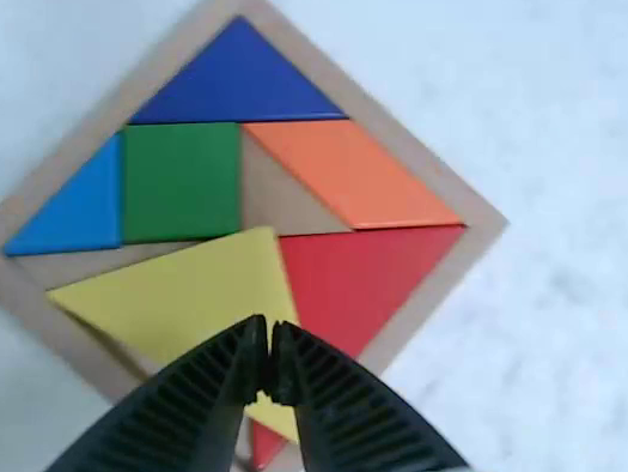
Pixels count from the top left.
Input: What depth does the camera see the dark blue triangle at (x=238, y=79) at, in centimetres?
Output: Looks like 17.1 cm.
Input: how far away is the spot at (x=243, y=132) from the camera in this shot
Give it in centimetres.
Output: Approximately 16.8 cm.
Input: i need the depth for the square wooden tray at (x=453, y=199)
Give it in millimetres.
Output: 172 mm, roughly.
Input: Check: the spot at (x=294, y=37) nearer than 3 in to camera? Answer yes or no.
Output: No
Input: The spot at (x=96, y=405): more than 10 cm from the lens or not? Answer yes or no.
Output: Yes
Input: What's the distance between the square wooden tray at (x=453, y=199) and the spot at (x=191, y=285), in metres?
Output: About 0.086 m apart.
